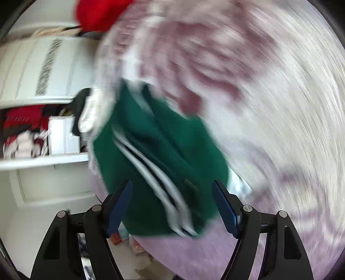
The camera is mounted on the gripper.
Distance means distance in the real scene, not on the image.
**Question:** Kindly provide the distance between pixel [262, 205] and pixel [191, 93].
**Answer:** About 9.4 in.

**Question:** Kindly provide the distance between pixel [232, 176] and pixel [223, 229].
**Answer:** About 4.3 in.

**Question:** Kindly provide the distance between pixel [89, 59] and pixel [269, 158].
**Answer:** About 83.8 in.

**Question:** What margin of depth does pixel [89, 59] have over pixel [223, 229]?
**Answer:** About 44.1 in.

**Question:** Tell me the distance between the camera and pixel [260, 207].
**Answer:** About 6.3 in.

